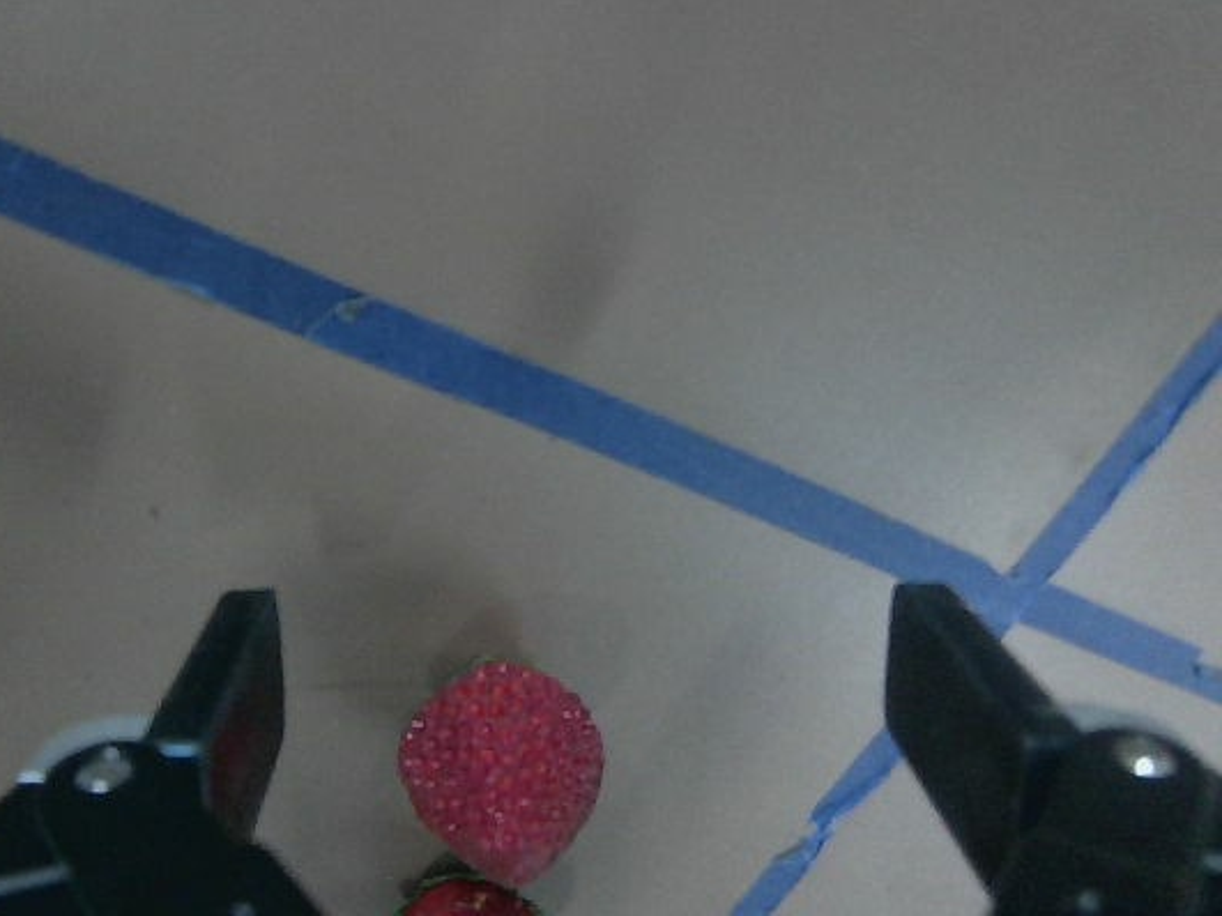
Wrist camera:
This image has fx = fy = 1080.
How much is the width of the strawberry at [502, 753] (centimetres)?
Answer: 3.0 cm
